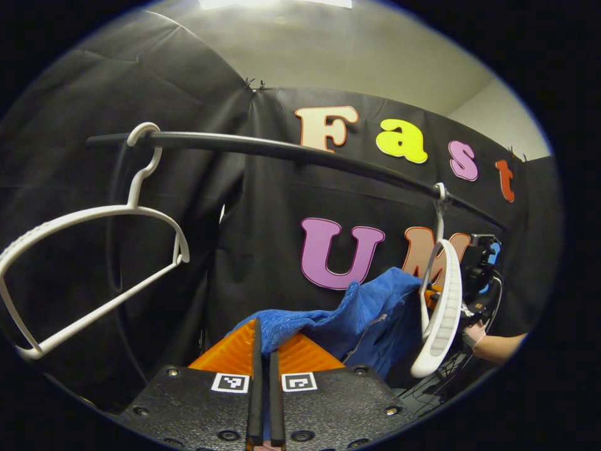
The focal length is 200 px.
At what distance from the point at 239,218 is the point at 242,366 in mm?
768

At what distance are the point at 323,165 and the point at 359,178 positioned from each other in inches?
23.31

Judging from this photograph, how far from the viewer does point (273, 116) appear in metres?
0.827

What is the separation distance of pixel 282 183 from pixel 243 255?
1.197ft

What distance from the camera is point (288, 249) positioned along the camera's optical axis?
0.750 m

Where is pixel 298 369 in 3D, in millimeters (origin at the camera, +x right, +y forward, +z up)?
(3, 73, -79)

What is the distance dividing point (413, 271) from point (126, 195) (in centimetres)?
80.6

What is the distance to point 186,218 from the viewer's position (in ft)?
1.870

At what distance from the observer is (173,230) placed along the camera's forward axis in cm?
51.8

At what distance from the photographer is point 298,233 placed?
74.9 cm

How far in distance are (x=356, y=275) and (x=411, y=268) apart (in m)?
0.215

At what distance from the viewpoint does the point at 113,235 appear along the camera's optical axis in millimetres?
122

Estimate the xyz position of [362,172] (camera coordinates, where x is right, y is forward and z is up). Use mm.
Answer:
(64, 189, 59)

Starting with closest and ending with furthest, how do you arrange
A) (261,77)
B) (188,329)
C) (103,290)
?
(103,290) < (188,329) < (261,77)

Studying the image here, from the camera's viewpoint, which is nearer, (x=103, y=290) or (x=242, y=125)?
(x=103, y=290)

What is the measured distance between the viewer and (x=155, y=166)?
15.4 cm

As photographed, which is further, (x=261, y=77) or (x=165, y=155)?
(x=261, y=77)

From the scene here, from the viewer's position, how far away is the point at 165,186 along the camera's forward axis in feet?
1.514

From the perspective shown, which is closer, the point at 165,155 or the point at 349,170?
the point at 349,170

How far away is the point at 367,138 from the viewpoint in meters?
0.725

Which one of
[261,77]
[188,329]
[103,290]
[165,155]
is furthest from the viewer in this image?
[261,77]

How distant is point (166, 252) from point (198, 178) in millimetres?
301

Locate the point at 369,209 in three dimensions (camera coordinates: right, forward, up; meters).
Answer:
(0.252, 0.701, 0.066)
